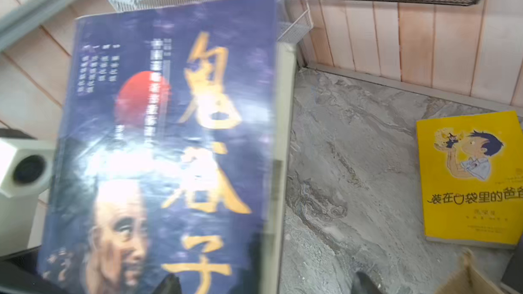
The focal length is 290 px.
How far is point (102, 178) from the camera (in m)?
0.170
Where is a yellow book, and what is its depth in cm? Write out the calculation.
Position in the image: (478, 177)
Edge pixels: (474, 115), (485, 245)
Apparent span = √((485 - 474)² + (245 - 115)²) = 130 px
Real span ≈ 20.7 cm
Depth = focal length × real span / apparent span = 290 × 20.7 / 130 = 46.2 cm
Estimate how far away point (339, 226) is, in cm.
48.3
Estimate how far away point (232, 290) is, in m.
0.141
